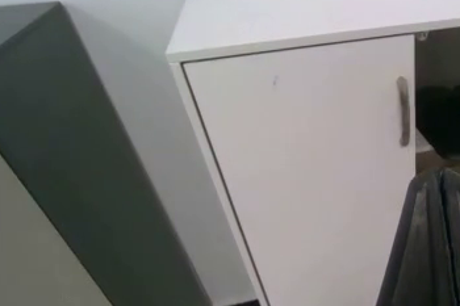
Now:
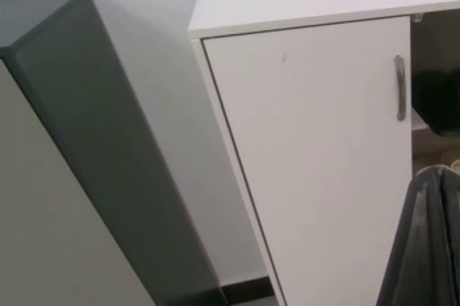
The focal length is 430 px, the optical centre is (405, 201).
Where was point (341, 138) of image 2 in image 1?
[338, 166]
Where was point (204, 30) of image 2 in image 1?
[184, 53]
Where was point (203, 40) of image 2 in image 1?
[183, 63]
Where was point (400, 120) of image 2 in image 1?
[403, 145]
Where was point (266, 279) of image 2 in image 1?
[256, 301]
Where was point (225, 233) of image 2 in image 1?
[217, 255]
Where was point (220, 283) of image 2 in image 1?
[212, 305]
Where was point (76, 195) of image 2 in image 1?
[47, 231]
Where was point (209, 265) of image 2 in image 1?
[200, 287]
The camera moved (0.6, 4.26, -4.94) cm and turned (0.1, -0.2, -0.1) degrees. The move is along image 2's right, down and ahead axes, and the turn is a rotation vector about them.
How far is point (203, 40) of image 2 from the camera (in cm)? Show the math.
Match in image 1: (183, 63)
Lens distortion: small
With the camera's turn undone = (183, 63) rotated by (-0.1, 0.2, 0.1) degrees = (185, 64)
Parallax in y = 64 - 40 = 24 px
Pixels from centre = 64 - 201 = -137 px
Depth = (focal length * move down - pixels from centre * move ahead) / parallax = (430 * 4.26 - (-137) * (-4.94)) / 24 = (1831.8 - 676.78) / 24 = 1155.02 / 24 = 48.1 cm
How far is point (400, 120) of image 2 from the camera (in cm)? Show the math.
Match in image 1: (403, 145)
Lens distortion: small
With the camera's turn undone = (403, 145) rotated by (-0.1, 0.2, 0.1) degrees = (405, 146)
Parallax in y = 146 - 120 = 26 px
Pixels from centre = 146 - 201 = -55 px
Depth = (focal length * move down - pixels from centre * move ahead) / parallax = (430 * 4.26 - (-55) * (-4.94)) / 26 = (1831.8 - 271.7) / 26 = 1560.1 / 26 = 60.0 cm
